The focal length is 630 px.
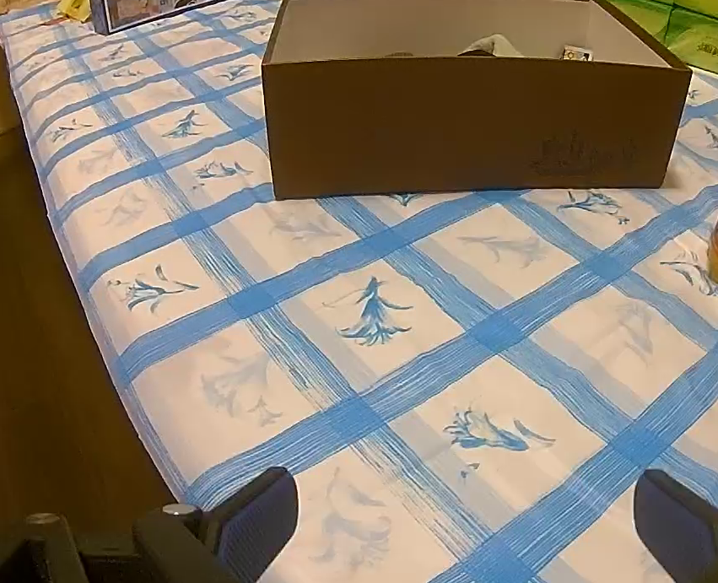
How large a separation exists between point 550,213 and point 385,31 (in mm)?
304

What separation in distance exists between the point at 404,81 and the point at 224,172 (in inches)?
7.48

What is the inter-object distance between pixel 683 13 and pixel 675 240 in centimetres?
48.6

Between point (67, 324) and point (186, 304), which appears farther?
point (67, 324)

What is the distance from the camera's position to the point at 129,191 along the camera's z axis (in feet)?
1.761

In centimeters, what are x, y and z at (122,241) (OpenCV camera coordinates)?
(-19.1, -4.1, 48.1)

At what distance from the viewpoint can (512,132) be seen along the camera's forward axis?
473 mm

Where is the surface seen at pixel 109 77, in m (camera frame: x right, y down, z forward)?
(-0.346, -0.288, 0.773)

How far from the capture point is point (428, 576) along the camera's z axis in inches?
10.57

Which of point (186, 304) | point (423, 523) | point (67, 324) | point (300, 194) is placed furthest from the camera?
point (67, 324)

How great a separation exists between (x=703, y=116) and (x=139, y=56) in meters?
0.752

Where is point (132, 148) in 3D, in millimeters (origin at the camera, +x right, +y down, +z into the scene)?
(-235, -145, 603)

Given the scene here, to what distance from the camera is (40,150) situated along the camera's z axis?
656 mm

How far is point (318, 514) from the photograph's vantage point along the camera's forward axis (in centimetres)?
29.7

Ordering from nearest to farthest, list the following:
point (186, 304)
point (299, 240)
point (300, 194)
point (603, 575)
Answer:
point (603, 575) < point (186, 304) < point (299, 240) < point (300, 194)

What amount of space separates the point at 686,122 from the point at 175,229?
534 millimetres

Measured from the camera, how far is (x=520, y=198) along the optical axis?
49.9cm

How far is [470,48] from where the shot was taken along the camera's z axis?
0.626 meters

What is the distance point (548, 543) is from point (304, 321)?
0.204 m

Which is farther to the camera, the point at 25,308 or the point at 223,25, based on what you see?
the point at 25,308

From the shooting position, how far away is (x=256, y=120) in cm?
62.8

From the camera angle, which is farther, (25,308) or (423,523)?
(25,308)

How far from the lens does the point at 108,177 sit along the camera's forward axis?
1.845 ft
